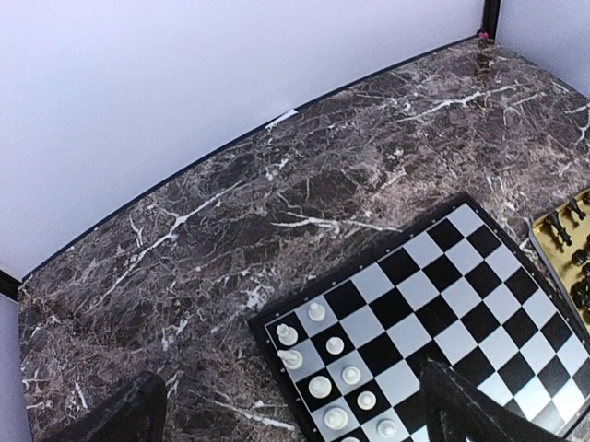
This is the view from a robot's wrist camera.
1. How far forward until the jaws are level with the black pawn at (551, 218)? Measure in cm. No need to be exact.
about 20 cm
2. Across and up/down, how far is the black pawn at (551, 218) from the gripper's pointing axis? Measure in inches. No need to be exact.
right by 12 in / down by 1 in
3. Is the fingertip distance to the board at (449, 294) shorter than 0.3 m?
yes
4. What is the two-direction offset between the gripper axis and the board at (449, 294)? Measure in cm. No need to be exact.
right by 15 cm / down by 9 cm
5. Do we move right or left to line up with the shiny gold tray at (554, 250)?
right
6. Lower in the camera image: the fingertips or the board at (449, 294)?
the fingertips
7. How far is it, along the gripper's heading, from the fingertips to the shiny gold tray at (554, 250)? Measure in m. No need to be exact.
about 0.18 m
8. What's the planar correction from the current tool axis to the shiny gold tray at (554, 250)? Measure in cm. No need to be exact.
right by 31 cm / down by 5 cm
